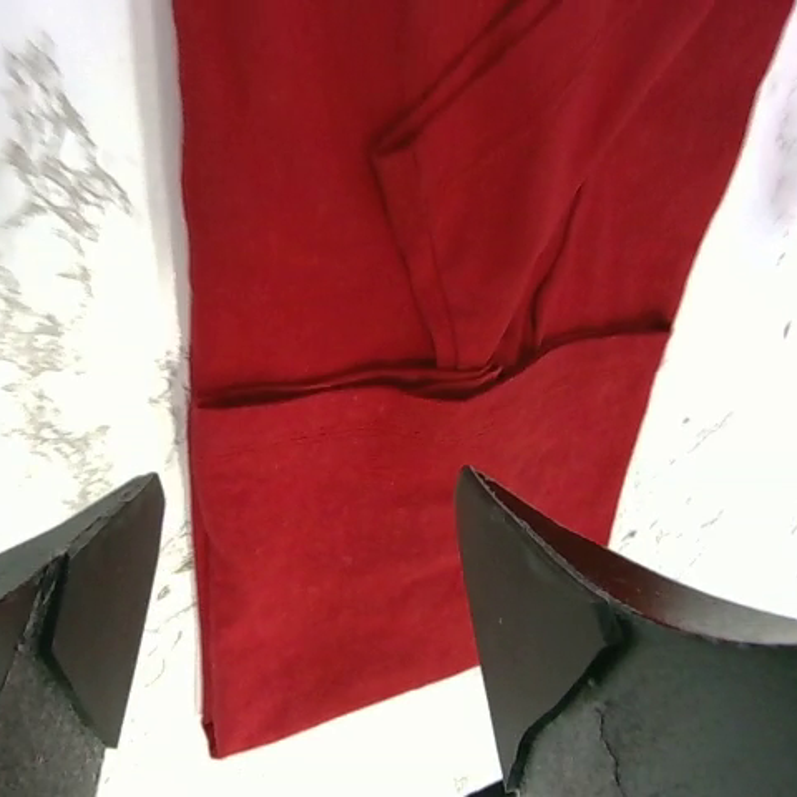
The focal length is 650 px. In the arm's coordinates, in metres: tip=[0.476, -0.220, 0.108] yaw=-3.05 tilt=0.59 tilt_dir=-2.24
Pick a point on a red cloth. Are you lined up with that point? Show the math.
Red cloth: pixel (454, 198)
Going straight down, the gripper lands at: (205, 356)
Offset right in the image ≈ 0.084 m
Offset up in the image ≈ 0.048 m
Image right, in the arm's axes = (cos(yaw), sin(yaw)) = (cos(-3.05), sin(-3.05)) = (-0.996, -0.091)
Image up, in the arm's axes = (-sin(yaw), cos(yaw)) = (0.091, -0.996)
Move = offset right · image right + offset up · image up = 0.084 · (-0.996, -0.091) + 0.048 · (0.091, -0.996) = (-0.079, -0.055) m
Target = tip + move = (0.476, -0.220) + (-0.079, -0.055) = (0.397, -0.275) m
Distance to move = √((-0.079)² + (-0.055)²) = 0.096 m
Lined up (within 0.02 m)? 0.096 ≥ 0.02, so no
